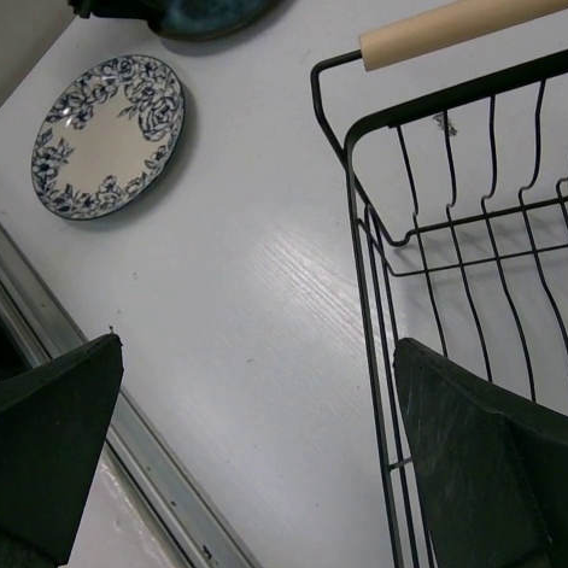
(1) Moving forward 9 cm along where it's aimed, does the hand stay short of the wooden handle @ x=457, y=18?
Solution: Yes.
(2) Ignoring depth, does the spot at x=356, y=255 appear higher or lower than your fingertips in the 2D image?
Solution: Higher.
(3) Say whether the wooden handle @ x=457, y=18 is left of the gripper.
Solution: No.
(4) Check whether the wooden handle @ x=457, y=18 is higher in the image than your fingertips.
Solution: Yes.
